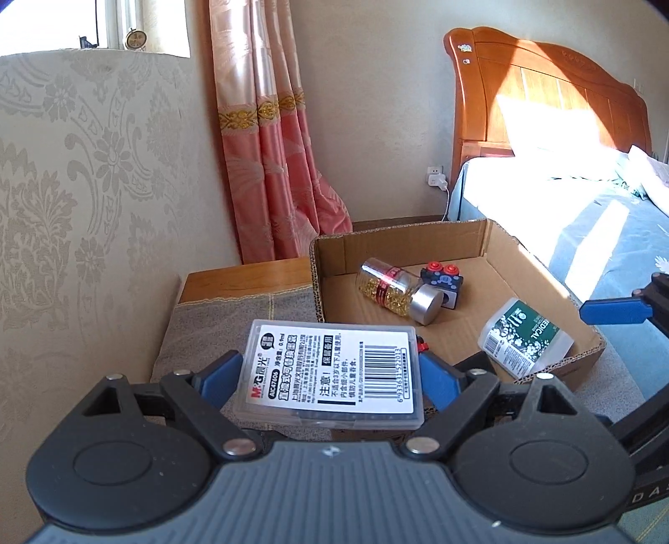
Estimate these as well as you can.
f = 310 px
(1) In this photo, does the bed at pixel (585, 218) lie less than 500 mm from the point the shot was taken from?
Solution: No
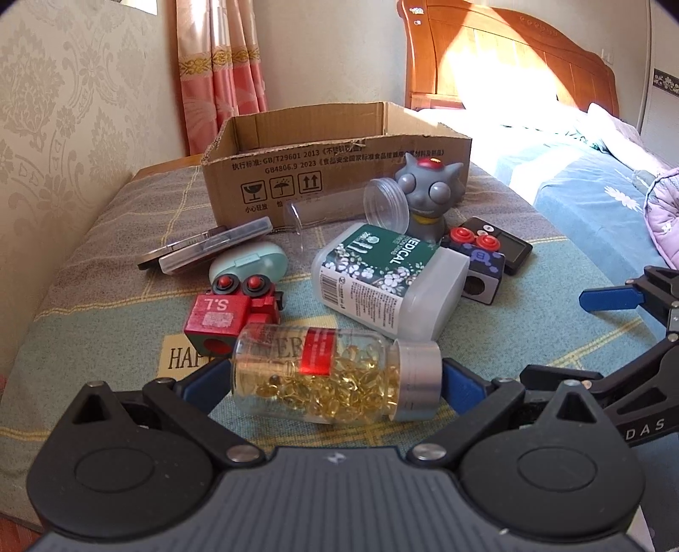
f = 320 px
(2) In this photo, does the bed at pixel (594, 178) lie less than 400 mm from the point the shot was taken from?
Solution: No
